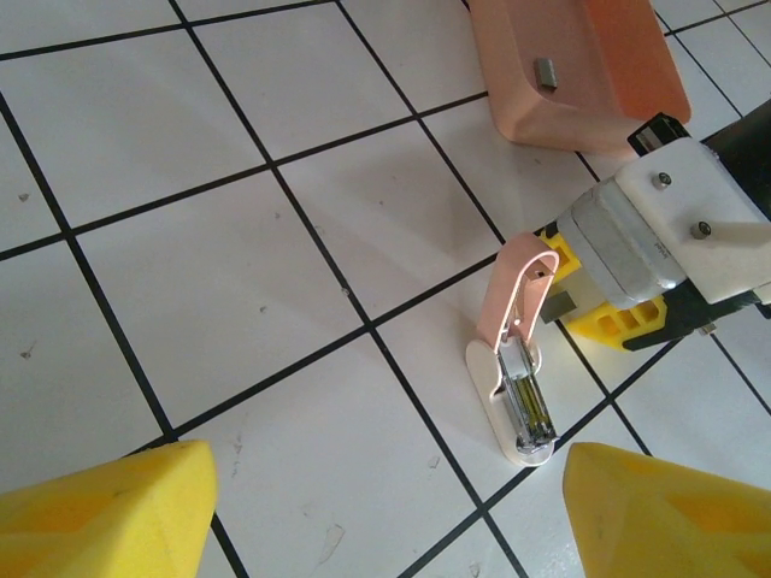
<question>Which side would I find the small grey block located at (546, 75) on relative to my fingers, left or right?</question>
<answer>right</answer>
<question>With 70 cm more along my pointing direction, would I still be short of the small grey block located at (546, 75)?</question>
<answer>no</answer>
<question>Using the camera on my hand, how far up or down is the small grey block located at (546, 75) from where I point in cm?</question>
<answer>up 6.1 cm</answer>
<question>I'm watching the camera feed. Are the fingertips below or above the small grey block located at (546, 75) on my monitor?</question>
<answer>below</answer>
